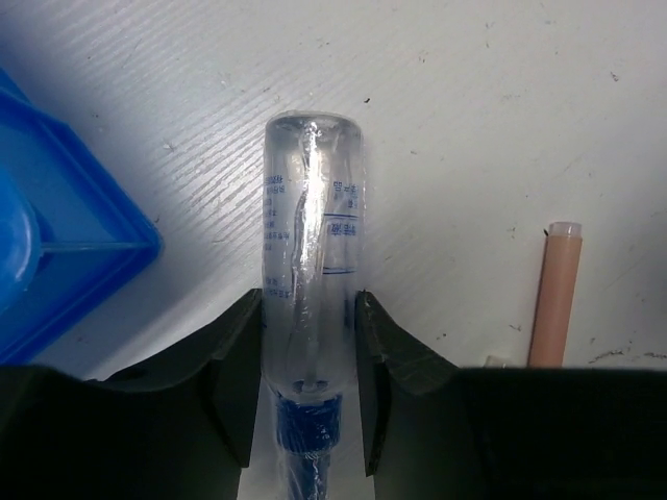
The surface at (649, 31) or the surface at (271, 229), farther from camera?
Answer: The surface at (649, 31).
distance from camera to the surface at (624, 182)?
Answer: About 16.4 cm.
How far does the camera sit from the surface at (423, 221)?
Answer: About 15.7 cm.
